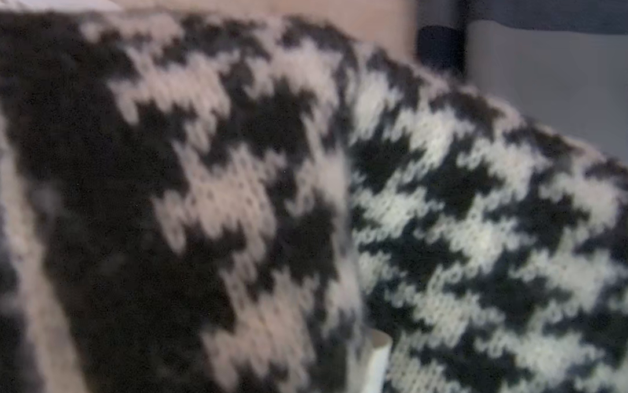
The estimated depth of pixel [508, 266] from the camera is 3.7 inches.
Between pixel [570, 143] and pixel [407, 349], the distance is 2.2 inches.
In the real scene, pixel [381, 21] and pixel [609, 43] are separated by 6.4 inches, point to point.
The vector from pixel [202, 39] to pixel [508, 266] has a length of 3.0 inches.
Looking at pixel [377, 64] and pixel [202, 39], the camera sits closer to pixel [202, 39].
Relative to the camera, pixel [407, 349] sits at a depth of 3.9 inches.
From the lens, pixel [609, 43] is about 13.8 inches away.
